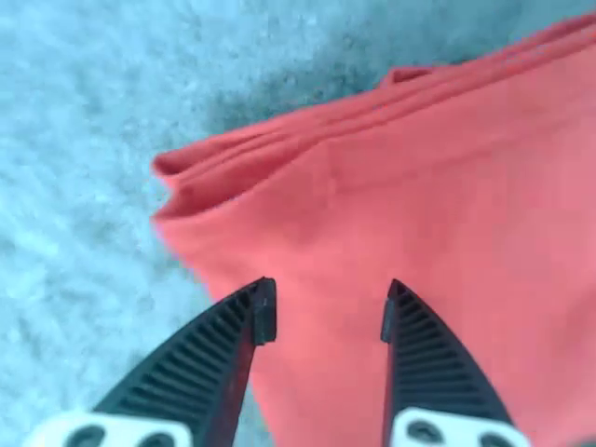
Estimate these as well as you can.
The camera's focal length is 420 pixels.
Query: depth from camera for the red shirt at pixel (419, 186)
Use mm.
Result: approx. 126 millimetres
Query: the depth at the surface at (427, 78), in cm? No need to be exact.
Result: approx. 11 centimetres
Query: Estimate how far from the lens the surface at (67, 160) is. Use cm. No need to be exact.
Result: approx. 16 centimetres
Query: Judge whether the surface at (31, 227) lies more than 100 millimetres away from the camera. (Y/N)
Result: Y
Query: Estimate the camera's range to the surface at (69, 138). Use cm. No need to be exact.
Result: approx. 16 centimetres
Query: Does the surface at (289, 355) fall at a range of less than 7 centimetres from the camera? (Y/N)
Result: N
